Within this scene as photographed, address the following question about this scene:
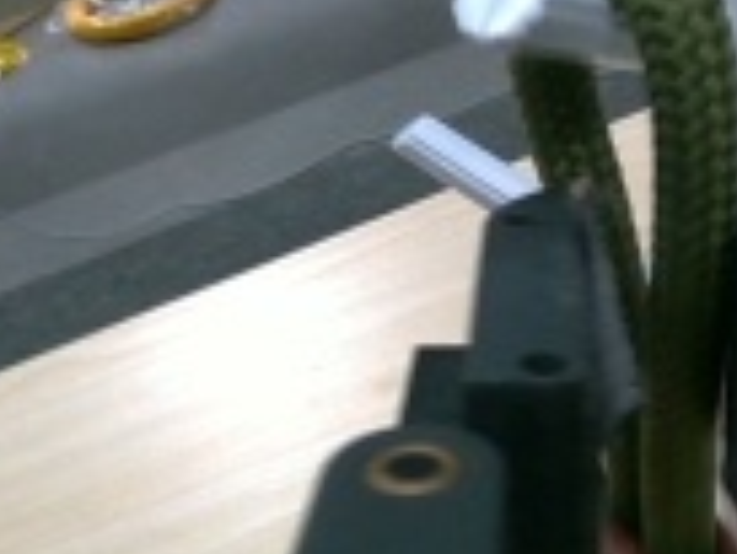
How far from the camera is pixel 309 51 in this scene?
6.439 feet

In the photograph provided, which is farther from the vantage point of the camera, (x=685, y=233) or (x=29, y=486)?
(x=29, y=486)

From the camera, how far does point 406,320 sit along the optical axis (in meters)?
0.396

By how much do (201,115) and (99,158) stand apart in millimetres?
164

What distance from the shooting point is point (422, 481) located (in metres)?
0.071

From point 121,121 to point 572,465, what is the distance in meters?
1.903

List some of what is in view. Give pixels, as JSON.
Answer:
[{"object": "short white peg", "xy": [535, 8]}]

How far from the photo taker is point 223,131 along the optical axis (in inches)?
71.61

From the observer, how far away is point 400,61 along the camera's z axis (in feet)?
6.111

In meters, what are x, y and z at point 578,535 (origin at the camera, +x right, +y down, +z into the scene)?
(0.014, 0.017, 0.078)

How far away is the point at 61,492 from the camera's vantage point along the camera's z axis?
1.239 ft

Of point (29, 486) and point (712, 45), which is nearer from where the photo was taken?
point (712, 45)

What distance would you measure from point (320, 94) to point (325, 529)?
1799 millimetres

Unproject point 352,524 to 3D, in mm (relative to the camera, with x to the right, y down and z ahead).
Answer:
(-1, 14, 66)

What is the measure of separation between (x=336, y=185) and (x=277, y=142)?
165 millimetres

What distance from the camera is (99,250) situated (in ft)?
5.415

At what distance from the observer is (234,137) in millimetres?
1802
